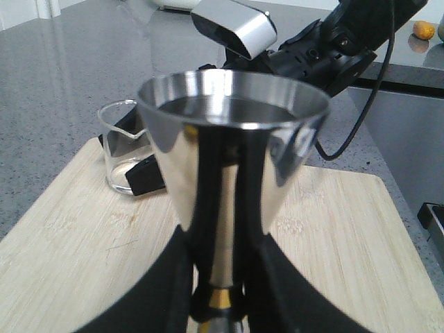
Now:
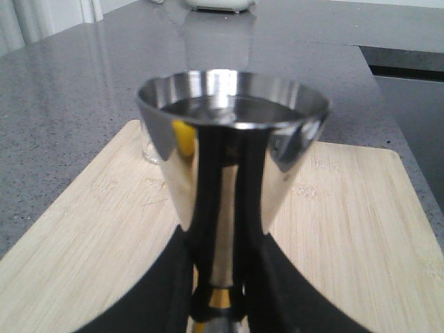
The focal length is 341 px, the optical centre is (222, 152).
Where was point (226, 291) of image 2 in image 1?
moved
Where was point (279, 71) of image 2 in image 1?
hidden
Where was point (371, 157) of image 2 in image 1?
[355, 183]
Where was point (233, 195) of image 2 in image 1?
moved
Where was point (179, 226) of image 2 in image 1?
on the gripper
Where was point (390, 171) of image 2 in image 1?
[377, 200]
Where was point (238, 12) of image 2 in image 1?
hidden
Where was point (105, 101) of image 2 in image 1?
[62, 112]
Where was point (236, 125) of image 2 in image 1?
moved
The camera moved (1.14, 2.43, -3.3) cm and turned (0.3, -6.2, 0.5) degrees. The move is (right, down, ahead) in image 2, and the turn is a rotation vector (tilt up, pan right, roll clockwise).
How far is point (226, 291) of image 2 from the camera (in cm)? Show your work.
Match in image 1: it moved, so can't triangulate
Depth by eye ≈ 8.9 cm
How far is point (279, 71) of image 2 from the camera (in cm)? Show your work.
Match in image 1: hidden, so can't triangulate
Depth by eye ≈ 58.1 cm
